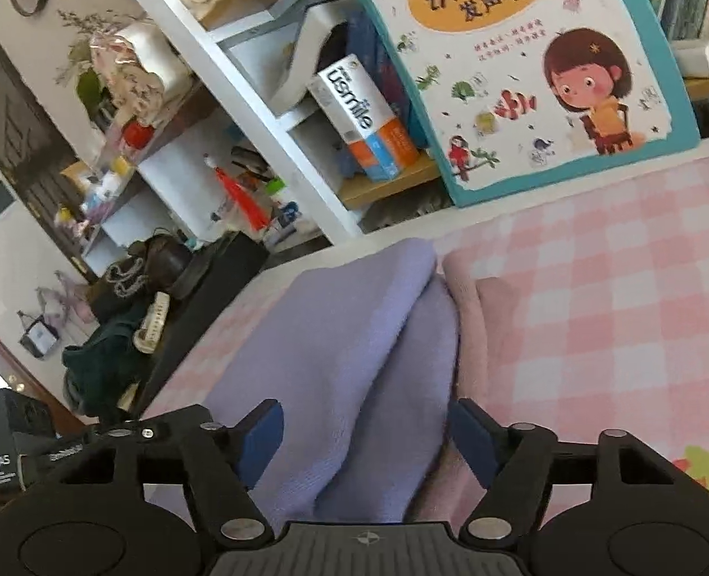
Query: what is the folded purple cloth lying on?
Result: The folded purple cloth is on the table with the checked cover.
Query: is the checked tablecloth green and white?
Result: No, the checked tablecloth is pink and white.
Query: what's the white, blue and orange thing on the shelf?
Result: a usmile box
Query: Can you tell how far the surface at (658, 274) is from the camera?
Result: It's 18.2 cm away.
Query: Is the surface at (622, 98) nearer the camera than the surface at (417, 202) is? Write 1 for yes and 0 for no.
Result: 1
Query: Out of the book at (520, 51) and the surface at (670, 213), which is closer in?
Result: The surface at (670, 213) is the nearer one.
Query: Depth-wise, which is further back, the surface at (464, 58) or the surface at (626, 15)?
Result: The surface at (464, 58) is deeper.
